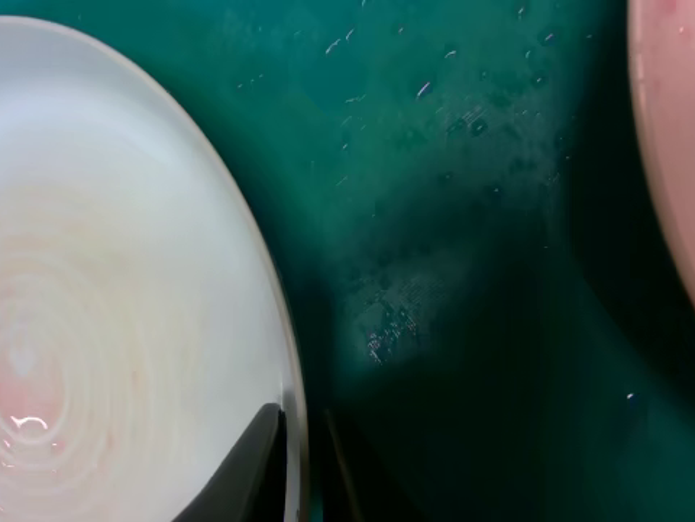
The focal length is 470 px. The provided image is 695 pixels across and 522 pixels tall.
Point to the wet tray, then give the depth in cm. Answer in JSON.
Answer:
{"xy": [465, 218], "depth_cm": 9.4}

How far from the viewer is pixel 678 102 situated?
0.219 ft

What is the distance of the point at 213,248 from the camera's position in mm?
105

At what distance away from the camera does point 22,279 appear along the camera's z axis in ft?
0.40

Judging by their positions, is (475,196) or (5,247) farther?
(5,247)

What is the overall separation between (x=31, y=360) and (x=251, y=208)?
7.7 centimetres

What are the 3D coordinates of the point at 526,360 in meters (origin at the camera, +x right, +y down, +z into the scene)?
(0.033, 0.018, 0.091)

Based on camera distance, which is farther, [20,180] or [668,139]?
[20,180]

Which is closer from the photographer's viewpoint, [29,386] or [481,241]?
[481,241]

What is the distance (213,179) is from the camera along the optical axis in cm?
10.5

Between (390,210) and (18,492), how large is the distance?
130 millimetres

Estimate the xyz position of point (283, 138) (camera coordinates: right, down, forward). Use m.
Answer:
(-0.015, -0.028, 0.107)

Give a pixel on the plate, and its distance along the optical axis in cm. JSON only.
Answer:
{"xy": [61, 292], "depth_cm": 11.8}

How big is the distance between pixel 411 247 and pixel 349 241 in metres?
0.01

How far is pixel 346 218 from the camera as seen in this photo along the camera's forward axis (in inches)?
4.00

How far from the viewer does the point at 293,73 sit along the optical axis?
106 mm

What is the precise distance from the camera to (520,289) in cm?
9.1

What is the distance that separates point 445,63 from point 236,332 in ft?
0.23

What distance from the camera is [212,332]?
0.10 meters
